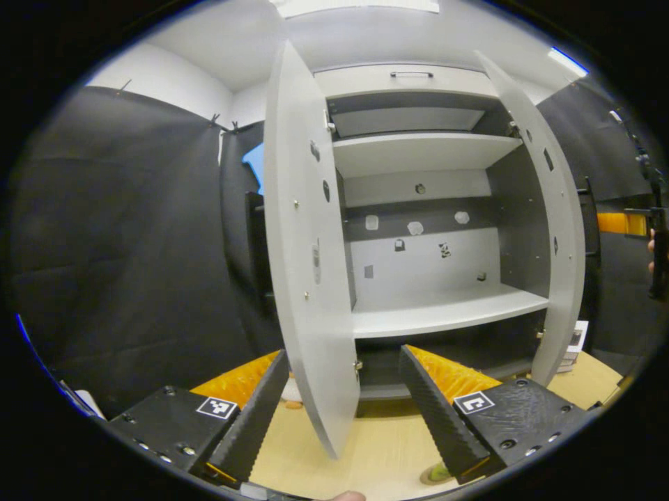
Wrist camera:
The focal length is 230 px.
[request] what depth is point column 372, row 336 at
Report lengths in cm. No need to be exact. Write numbers in words.
[reply] Forty centimetres.
[request] what depth is point column 484, row 218 at
Report lengths in cm. No need to be exact. Write numbers in words.
[reply] Fifty-nine centimetres.
[request] what depth is point column 400, row 305 at
Report lengths in cm. No need to be exact. Write numbers in words.
[reply] Fifty-six centimetres.
[request] what depth is point column 437, row 236 at
Report lengths in cm. No need to be exact. Write numbers in words.
[reply] Sixty-three centimetres.
[request] what depth is point column 237, row 284 at
Report lengths in cm. No need to be exact. Write numbers in words.
[reply] One hundred two centimetres.
